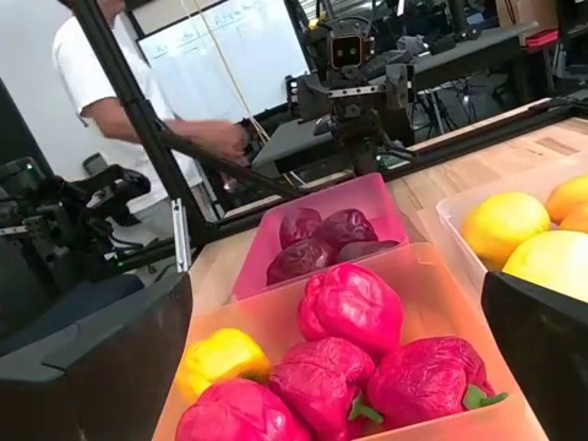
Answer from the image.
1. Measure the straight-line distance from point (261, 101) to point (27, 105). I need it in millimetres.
Approximately 1642 millimetres.
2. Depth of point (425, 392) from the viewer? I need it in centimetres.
Maybe 22.3 centimetres.
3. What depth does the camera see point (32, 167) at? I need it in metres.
Estimated at 0.701 metres.
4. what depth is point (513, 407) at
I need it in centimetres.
19.7 centimetres.
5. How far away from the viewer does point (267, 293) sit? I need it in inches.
Somewhere near 15.0 inches.
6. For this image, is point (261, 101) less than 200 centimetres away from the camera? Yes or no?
No
